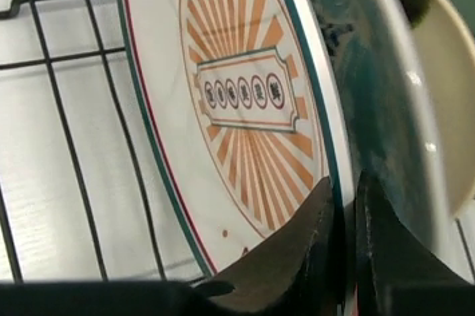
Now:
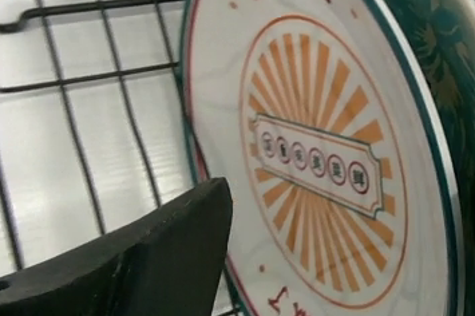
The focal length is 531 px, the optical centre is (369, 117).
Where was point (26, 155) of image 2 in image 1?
[16, 129]
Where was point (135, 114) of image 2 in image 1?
[119, 92]
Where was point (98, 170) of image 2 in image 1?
[83, 143]
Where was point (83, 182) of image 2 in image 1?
[69, 154]
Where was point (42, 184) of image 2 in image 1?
[30, 155]
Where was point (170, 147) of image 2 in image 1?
hidden
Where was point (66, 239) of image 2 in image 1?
[52, 206]
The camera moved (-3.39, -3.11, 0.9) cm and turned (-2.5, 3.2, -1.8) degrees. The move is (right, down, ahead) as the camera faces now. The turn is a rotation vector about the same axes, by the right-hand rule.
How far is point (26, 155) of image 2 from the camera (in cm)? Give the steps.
In image 1: (16, 129)
Lens distortion: too large to triangulate
Depth by eye ≈ 26.2 cm
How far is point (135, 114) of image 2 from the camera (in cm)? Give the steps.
In image 1: (119, 92)
Lens distortion: small
Without the rotation = (119, 92) rotated by (2.5, -3.2, 1.8) degrees = (82, 59)
Disparity in y = 59 - 114 = -55 px
Pixels from centre = 59 - 117 = -58 px
Depth = (focal length · move down - pixels from centre · move ahead) / disparity = (531 · (-3.11) - (-58) · 0.9) / (-55) = (-1651.41 - (-52.2)) / (-55) = -1599.21 / (-55) = 29.1 cm
